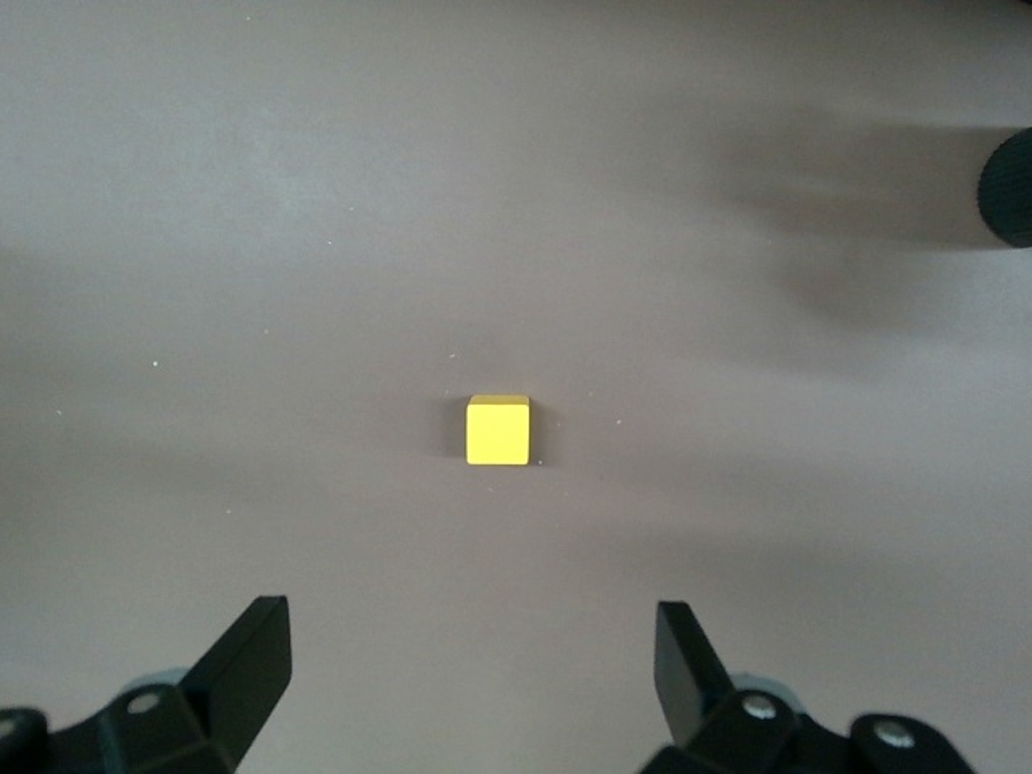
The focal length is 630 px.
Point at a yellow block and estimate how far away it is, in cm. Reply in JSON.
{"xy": [495, 418], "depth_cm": 50.3}
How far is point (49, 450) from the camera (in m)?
0.568
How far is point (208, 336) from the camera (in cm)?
54.8
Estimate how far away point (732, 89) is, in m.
0.505
